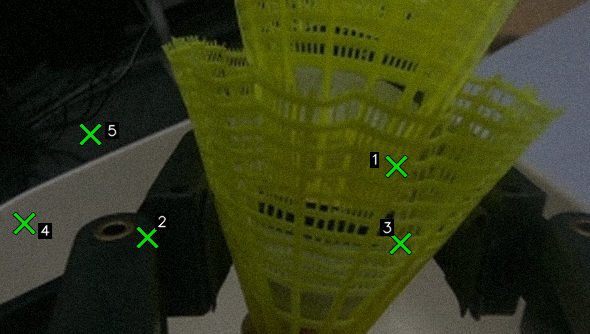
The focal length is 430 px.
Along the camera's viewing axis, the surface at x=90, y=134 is 149.2 centimeters out.
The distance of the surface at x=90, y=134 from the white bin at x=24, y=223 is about 147.2 centimeters.
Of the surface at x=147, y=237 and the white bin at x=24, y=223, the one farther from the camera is the white bin at x=24, y=223.
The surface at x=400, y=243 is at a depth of 7.1 centimeters.
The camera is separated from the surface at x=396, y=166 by 6.2 centimeters.
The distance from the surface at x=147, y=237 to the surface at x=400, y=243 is 4.3 centimeters.
